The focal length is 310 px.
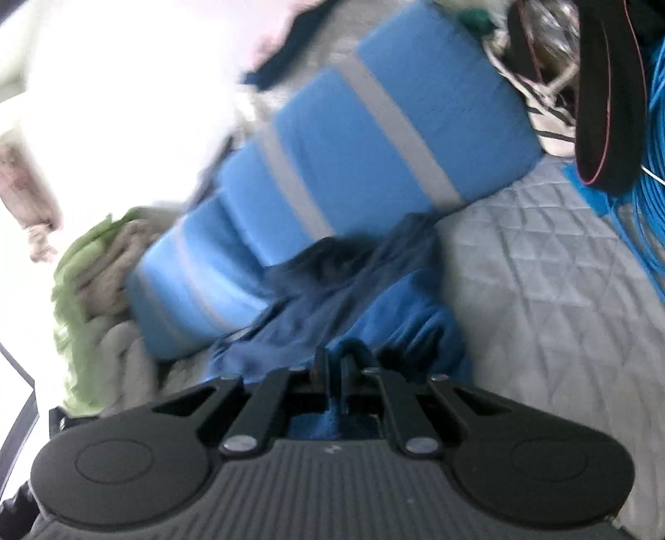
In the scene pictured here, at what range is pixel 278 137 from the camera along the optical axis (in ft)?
1.67

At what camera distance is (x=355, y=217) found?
503mm

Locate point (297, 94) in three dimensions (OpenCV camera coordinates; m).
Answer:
(-0.060, -0.337, 0.477)

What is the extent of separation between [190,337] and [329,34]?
0.83 m

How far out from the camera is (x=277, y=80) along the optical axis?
53.3 centimetres

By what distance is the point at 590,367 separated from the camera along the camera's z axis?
163mm

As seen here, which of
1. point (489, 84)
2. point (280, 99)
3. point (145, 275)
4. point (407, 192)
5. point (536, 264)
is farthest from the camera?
point (145, 275)

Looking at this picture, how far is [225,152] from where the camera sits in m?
0.68

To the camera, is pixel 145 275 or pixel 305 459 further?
pixel 145 275

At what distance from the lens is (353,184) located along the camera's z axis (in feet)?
1.56

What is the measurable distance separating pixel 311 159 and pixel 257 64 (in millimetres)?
246

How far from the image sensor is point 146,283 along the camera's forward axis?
803mm

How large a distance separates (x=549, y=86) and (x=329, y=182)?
368 mm

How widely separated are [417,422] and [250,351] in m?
0.50

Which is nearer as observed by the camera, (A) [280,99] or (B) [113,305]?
(A) [280,99]

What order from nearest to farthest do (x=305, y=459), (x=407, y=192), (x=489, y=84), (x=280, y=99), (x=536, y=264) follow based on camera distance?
(x=305, y=459) → (x=536, y=264) → (x=489, y=84) → (x=407, y=192) → (x=280, y=99)

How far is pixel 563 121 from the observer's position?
0.864 feet

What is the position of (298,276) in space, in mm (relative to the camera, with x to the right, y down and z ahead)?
(-54, -13, 517)

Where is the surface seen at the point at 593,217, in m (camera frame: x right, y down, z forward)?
(0.280, -0.072, 0.239)

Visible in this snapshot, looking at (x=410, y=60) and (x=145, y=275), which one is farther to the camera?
(x=145, y=275)

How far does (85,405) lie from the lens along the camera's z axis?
621 mm

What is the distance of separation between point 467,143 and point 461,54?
135mm

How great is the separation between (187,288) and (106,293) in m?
0.42
